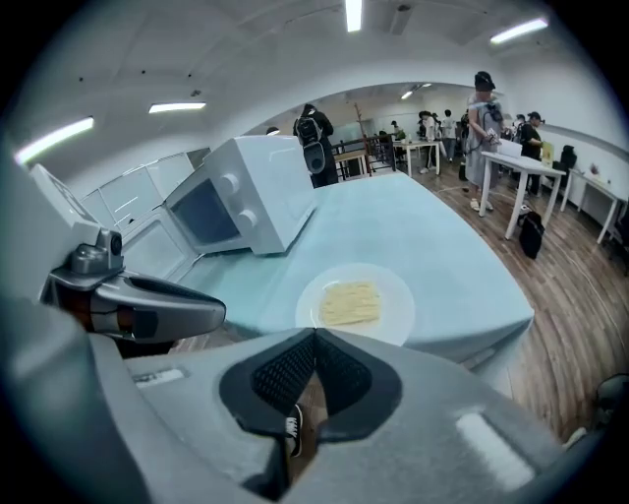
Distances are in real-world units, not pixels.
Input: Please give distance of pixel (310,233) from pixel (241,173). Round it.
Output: approx. 22 centimeters
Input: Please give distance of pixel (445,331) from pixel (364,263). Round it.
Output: approx. 16 centimeters
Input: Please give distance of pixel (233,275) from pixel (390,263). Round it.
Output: approx. 35 centimeters
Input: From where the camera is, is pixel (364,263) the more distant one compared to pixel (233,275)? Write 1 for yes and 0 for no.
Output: 0
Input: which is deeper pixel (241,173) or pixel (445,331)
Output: pixel (241,173)
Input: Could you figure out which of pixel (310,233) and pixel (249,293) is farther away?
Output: pixel (310,233)
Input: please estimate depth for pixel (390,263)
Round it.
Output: approx. 23 centimeters
